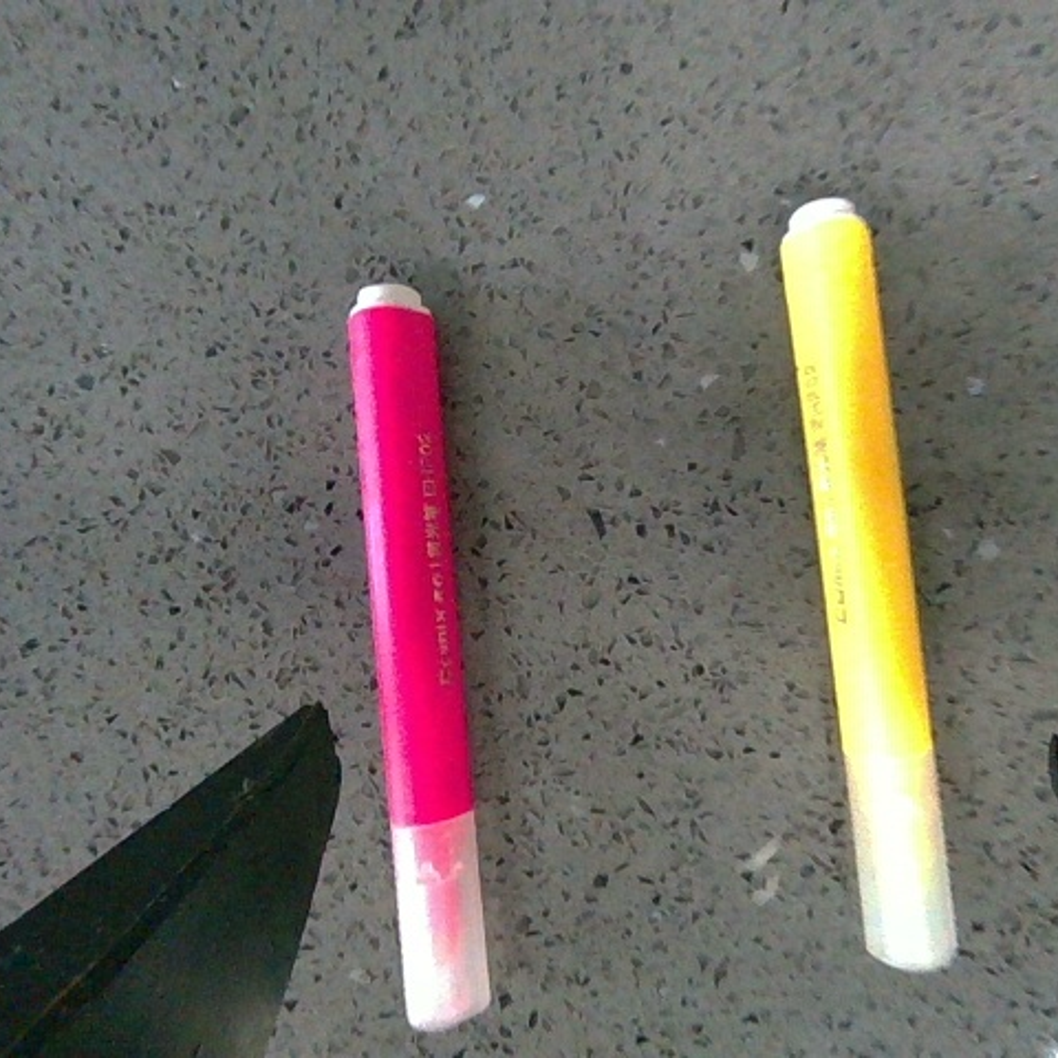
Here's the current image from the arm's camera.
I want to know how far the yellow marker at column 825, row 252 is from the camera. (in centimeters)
15
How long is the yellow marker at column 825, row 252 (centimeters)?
13
